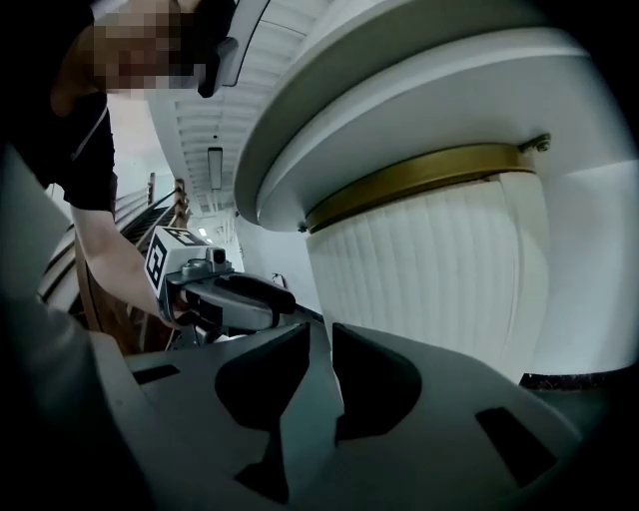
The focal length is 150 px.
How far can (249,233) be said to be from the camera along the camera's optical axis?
2.550 metres

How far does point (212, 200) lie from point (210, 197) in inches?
5.32

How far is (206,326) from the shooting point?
15.1 cm

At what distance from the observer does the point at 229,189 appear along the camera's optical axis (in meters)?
2.729

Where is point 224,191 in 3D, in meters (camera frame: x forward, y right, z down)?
(2.733, -2.007, -1.334)

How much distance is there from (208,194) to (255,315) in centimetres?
360.3

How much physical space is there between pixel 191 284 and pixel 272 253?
1.760m

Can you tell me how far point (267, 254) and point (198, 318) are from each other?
6.414 feet

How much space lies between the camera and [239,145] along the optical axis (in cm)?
183.0

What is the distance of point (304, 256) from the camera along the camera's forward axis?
1.251m

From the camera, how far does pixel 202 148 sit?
1.580m

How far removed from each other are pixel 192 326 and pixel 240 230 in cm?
328.8

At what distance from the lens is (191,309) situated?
0.482 ft

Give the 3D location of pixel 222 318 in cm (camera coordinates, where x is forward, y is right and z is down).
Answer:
(12.6, -9.5, 6.3)

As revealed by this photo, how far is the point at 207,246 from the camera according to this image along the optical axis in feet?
0.665

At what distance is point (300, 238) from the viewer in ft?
4.071

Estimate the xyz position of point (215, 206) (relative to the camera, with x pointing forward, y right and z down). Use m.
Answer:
(3.162, -2.545, -1.180)
